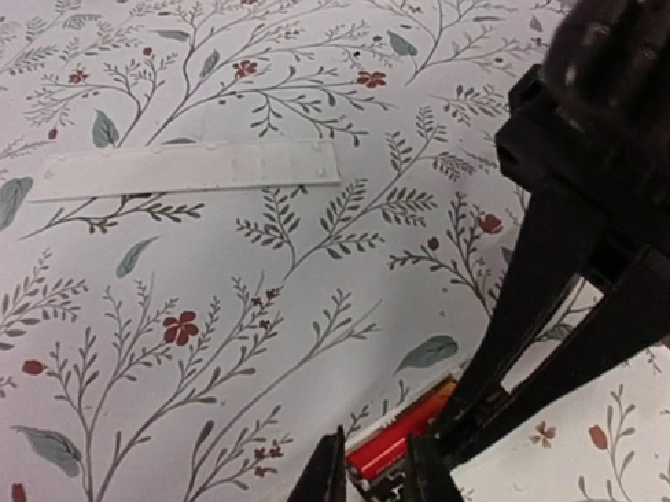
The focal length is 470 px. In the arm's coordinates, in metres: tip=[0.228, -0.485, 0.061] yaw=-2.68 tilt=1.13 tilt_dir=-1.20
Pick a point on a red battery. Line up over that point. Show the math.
Red battery: pixel (411, 420)
Going straight down, the gripper lands at: (345, 480)
Error right in the image ≈ 0.017 m
Error up in the image ≈ 0.017 m
Image right, in the arm's axes = (cos(yaw), sin(yaw)) = (cos(-2.68), sin(-2.68)) = (-0.895, -0.445)
Image up, in the arm's axes = (-sin(yaw), cos(yaw)) = (0.445, -0.895)
Move = error right × image right + error up × image up = 0.017 × (-0.895, -0.445) + 0.017 × (0.445, -0.895) = (-0.008, -0.023) m
New position = tip + move = (0.228, -0.485) + (-0.008, -0.023) = (0.220, -0.508) m
Length of the move = √((-0.008)² + (-0.023)²) = 0.024 m
Already lined up (within 0.02 m)? 0.024 ≥ 0.02, so no
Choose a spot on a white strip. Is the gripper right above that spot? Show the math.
White strip: pixel (179, 168)
Going straight down, the gripper lands at: (345, 480)
Error right in the image ≈ -0.083 m
Error up in the image ≈ 0.128 m
Image right, in the arm's axes = (cos(yaw), sin(yaw)) = (cos(-2.68), sin(-2.68)) = (-0.895, -0.445)
Image up, in the arm's axes = (-sin(yaw), cos(yaw)) = (0.445, -0.895)
Move = error right × image right + error up × image up = -0.083 × (-0.895, -0.445) + 0.128 × (0.445, -0.895) = (0.131, -0.078) m
New position = tip + move = (0.228, -0.485) + (0.131, -0.078) = (0.359, -0.563) m
Length of the move = √(0.131² + (-0.078)²) = 0.152 m
Lined up (within 0.02 m)? 0.152 ≥ 0.02, so no
